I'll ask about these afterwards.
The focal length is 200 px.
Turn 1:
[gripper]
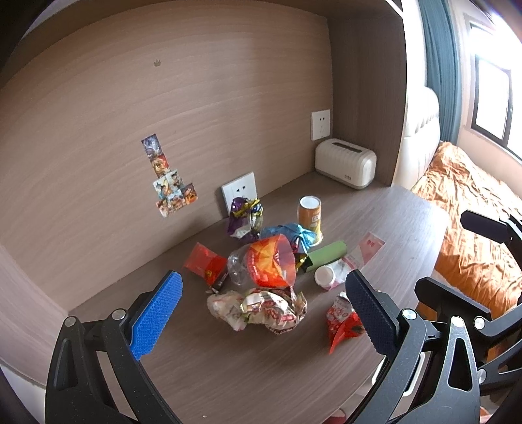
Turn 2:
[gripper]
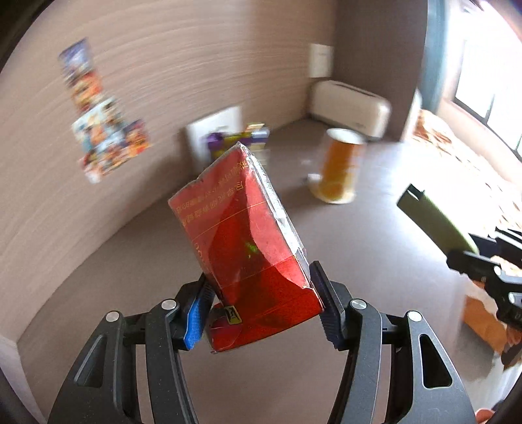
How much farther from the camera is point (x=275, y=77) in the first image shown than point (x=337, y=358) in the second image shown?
22.7 cm
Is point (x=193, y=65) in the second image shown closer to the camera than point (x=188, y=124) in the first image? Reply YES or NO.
YES
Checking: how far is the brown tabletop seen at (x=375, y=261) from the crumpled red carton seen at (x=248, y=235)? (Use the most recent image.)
approx. 18.7 cm
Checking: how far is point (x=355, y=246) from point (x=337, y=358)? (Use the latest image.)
approx. 12.9 cm
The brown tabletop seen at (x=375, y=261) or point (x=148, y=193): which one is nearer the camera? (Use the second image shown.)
the brown tabletop seen at (x=375, y=261)
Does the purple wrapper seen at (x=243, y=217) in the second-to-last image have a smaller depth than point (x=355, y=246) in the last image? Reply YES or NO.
NO
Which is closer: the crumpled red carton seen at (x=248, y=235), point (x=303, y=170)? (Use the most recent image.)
the crumpled red carton seen at (x=248, y=235)
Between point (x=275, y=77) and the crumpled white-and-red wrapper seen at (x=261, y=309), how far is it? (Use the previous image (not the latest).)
approx. 45.3 cm
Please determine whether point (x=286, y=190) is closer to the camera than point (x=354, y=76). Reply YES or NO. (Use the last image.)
YES
